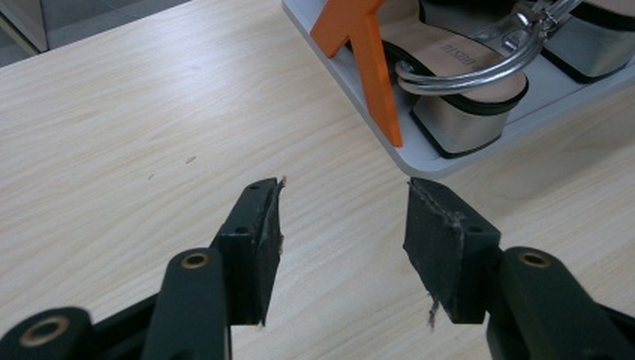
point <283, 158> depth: 25.7 cm.
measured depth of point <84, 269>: 22.8 cm.
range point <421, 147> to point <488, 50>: 7.5 cm.
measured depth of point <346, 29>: 22.8 cm.
